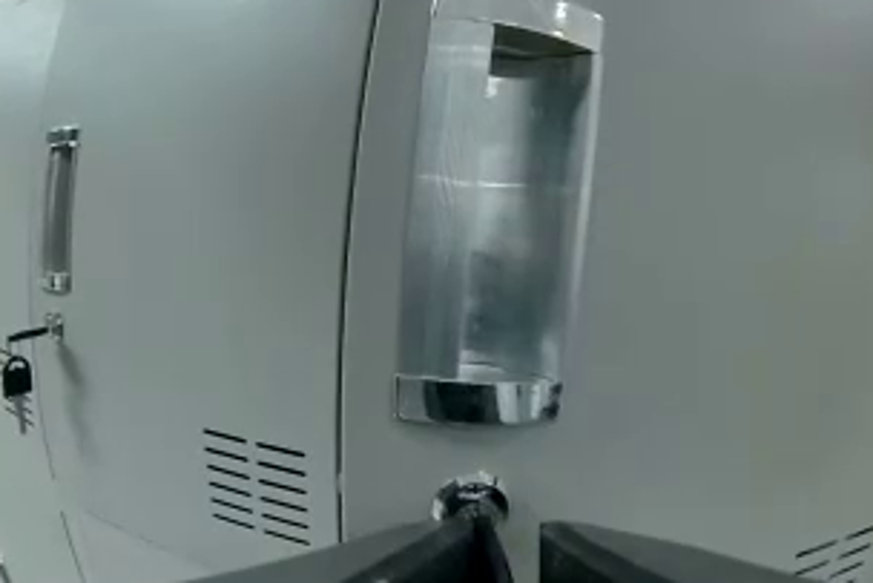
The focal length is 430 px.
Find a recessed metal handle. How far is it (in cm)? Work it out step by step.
Pixel: (498, 216)
Endpoints: (411, 197), (588, 218)
Apparent span = sqrt((588 - 411)^2 + (218 - 197)^2) = 178 px
True span: about 7.7 cm
Distance = focal length * true span / apparent span = 430 * 7.7 / 178 = 18.6 cm
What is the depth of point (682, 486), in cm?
18.2
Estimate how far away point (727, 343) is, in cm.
17.3
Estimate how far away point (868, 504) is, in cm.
17.0
